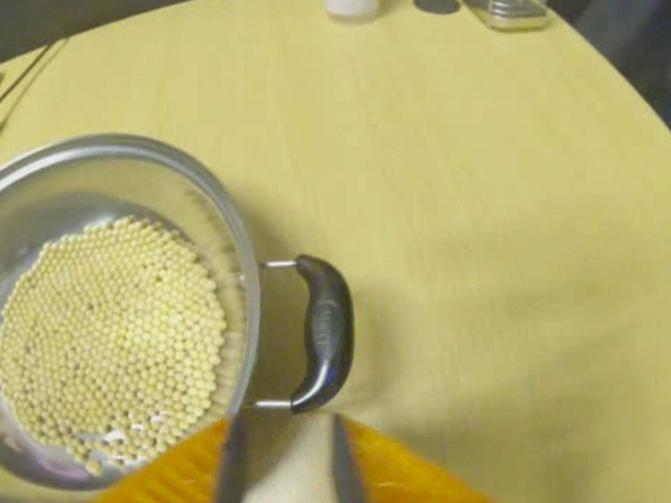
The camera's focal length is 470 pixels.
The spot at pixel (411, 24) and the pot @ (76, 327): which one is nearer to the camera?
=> the pot @ (76, 327)
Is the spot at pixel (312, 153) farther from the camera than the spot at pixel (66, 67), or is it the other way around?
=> the spot at pixel (66, 67)
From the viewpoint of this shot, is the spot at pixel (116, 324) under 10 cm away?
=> nope
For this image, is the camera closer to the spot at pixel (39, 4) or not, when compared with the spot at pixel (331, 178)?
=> nope
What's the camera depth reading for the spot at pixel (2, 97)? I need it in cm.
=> about 41.9 cm
